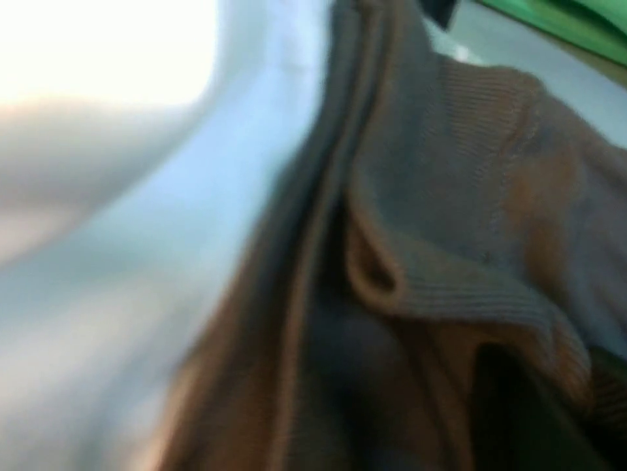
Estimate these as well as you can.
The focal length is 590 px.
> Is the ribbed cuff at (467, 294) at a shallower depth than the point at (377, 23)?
yep
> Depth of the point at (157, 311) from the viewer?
10.5 cm
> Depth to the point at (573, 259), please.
14.3 cm
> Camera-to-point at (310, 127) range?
12.5 cm
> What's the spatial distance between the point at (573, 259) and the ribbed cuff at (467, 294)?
4.7 cm
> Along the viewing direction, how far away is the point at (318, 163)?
12.4 cm
